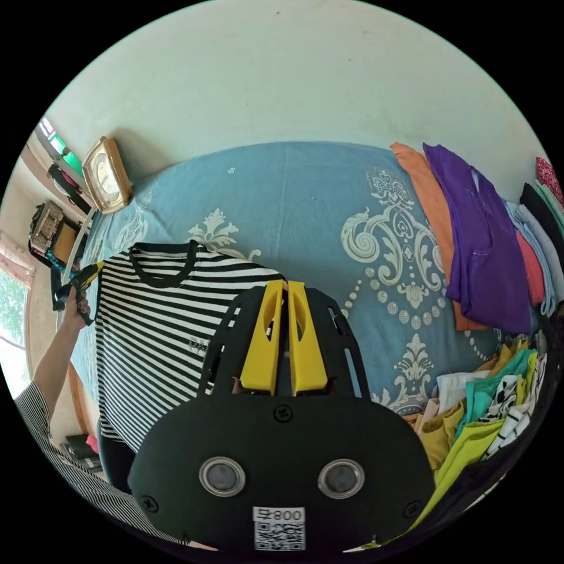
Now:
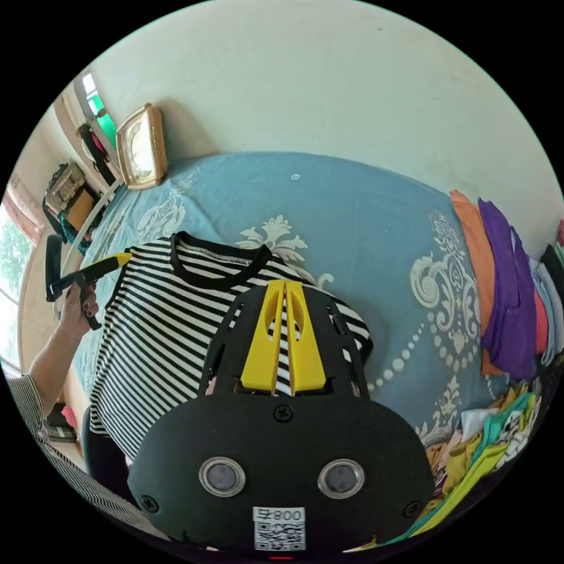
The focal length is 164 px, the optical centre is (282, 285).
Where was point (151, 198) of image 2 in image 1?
[122, 218]
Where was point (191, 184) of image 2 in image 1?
[151, 198]
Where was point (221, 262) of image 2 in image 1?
[175, 259]
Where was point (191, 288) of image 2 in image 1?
[154, 290]
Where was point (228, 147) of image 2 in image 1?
[178, 157]
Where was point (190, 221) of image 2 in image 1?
[152, 231]
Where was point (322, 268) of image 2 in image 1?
[251, 246]
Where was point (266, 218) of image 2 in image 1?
[206, 214]
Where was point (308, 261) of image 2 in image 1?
[239, 242]
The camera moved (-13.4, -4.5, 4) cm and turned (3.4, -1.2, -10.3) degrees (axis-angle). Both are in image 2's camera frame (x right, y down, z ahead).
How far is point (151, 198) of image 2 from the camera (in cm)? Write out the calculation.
Match in image 1: (122, 218)
Lens distortion: too large to triangulate
Estimated depth ≈ 58.3 cm
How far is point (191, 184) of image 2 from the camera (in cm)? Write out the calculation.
Match in image 1: (151, 198)
Lens distortion: too large to triangulate
Estimated depth ≈ 53.7 cm
